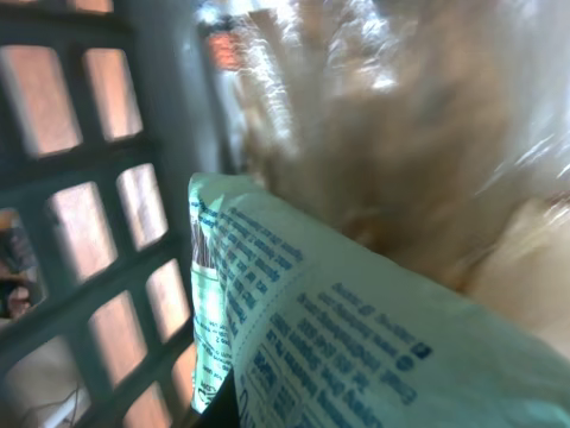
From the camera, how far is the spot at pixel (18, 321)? about 0.097 m
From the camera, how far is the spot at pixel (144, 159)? about 0.131 m
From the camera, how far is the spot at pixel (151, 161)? about 0.133 m
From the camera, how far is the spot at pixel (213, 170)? about 0.140 m
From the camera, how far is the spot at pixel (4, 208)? about 0.094 m
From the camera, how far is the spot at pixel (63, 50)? about 0.107 m
